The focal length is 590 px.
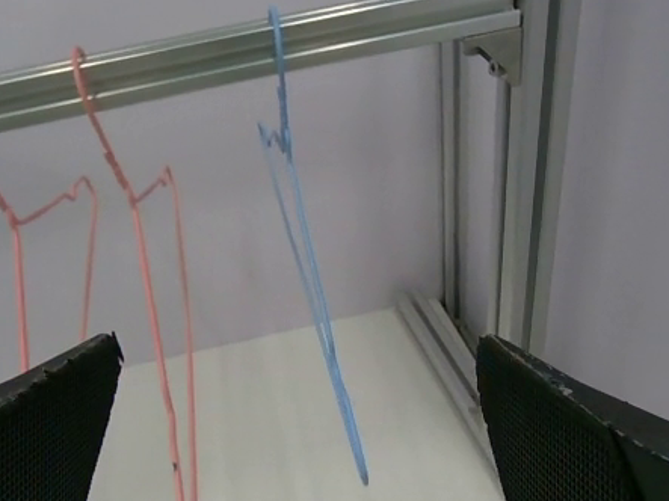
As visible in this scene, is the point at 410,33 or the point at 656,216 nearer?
the point at 410,33

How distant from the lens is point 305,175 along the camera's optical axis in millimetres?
782

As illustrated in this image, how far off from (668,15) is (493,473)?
0.49 meters

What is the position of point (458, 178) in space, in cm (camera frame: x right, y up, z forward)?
(16.6, 9.6, 80.6)

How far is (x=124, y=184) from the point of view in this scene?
0.73 metres

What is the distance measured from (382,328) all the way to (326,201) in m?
0.22

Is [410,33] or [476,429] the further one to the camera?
[476,429]

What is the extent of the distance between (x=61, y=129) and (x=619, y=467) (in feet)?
2.35

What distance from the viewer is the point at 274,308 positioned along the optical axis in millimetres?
884

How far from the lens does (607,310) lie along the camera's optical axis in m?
0.52

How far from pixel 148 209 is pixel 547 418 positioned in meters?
0.71

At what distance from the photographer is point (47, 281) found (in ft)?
2.55

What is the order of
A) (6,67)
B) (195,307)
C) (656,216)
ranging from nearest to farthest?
(656,216) → (6,67) → (195,307)

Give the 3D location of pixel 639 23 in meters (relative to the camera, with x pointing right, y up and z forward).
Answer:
(0.203, 0.152, 0.404)

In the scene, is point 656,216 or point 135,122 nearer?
point 656,216

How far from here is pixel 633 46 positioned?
1.360ft

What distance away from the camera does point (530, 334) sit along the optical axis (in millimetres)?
538

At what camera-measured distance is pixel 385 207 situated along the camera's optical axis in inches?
32.94

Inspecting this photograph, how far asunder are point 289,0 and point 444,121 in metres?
0.24

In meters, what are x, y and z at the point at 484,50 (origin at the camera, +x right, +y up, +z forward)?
(0.099, 0.132, 0.397)

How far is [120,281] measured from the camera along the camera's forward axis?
31.58 inches

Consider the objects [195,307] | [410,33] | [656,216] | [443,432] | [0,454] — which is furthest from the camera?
[195,307]

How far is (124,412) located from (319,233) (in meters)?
0.37
